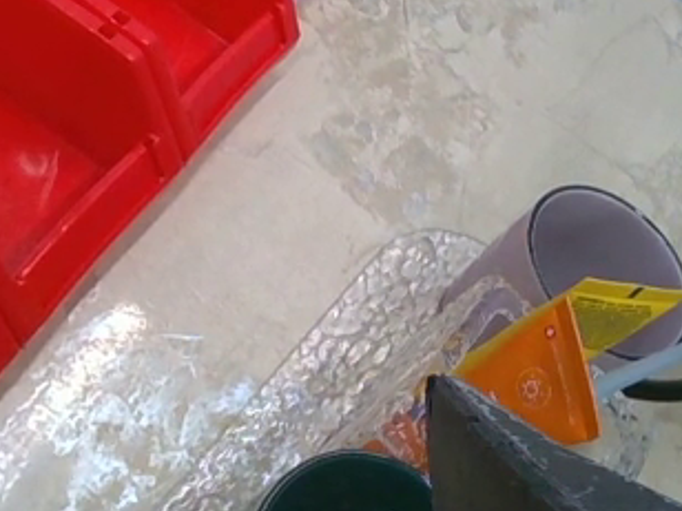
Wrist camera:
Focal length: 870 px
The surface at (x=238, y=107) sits 47.4 cm from the camera.
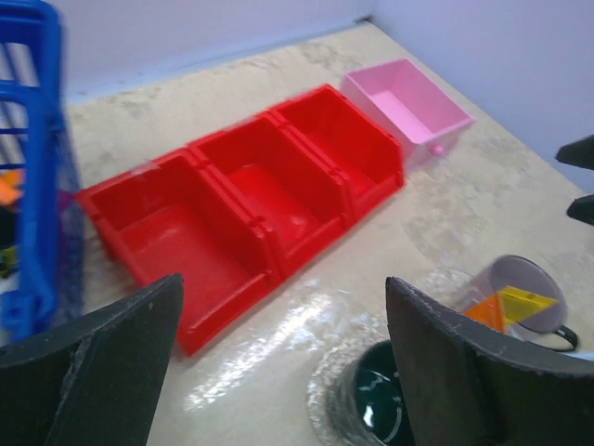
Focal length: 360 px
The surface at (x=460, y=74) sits 77.0 cm from the camera.
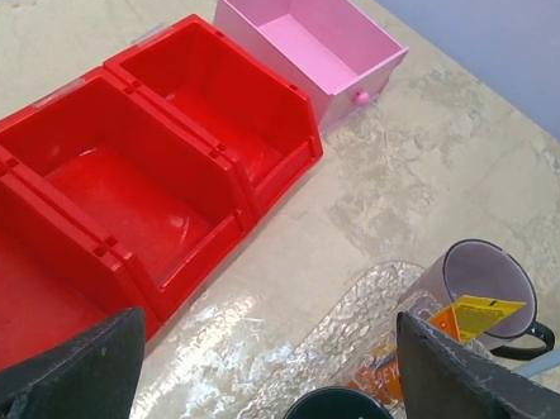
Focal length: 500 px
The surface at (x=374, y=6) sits 75.1 cm from the camera.
